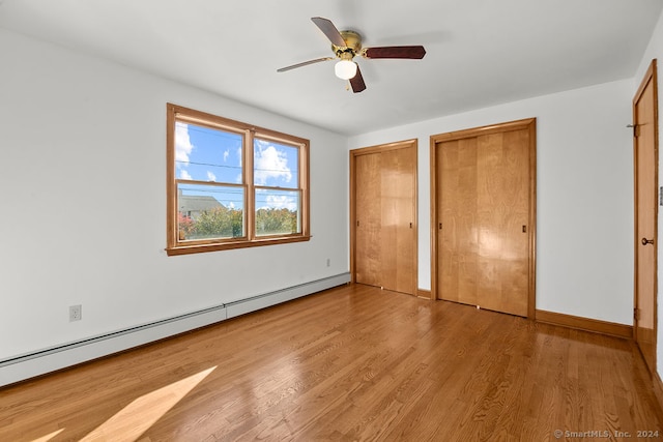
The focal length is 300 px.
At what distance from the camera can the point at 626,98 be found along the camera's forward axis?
2.86 metres

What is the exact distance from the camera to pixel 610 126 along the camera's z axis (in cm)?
292

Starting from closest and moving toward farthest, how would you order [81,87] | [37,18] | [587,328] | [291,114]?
[37,18] < [81,87] < [587,328] < [291,114]

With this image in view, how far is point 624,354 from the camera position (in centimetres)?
253

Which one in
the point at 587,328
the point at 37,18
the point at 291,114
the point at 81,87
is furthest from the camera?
the point at 291,114

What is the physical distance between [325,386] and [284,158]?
2.98m

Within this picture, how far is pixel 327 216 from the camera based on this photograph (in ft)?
15.7

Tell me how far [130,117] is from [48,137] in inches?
24.0

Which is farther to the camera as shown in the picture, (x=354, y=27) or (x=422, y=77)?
(x=422, y=77)

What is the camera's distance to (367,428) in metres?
1.69

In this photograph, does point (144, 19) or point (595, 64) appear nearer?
point (144, 19)

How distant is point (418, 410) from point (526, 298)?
238 cm

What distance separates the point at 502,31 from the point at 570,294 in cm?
269

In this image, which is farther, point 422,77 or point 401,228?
point 401,228

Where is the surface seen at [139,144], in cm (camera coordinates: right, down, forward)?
(-176, -70, 275)

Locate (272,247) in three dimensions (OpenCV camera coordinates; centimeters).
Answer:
(-77, 35, 394)

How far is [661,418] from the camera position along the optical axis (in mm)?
1733

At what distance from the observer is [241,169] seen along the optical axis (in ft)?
11.9

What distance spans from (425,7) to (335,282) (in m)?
3.77

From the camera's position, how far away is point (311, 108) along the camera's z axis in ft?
12.1

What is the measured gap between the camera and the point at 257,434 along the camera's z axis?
64.7 inches

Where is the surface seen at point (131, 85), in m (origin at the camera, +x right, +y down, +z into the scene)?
(-1.79, -1.21, 2.69)

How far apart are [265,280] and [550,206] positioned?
3393 mm
